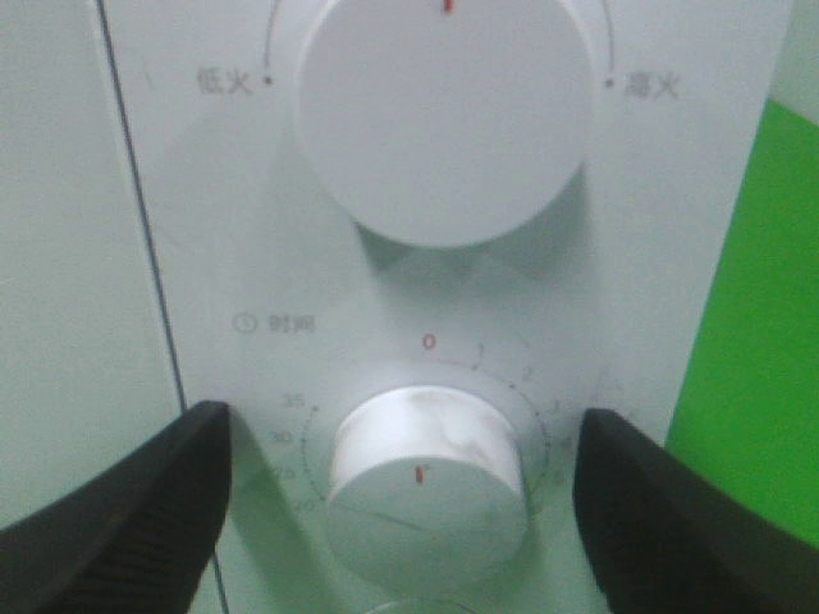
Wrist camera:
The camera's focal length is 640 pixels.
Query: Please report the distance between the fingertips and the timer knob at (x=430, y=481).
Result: 13 mm
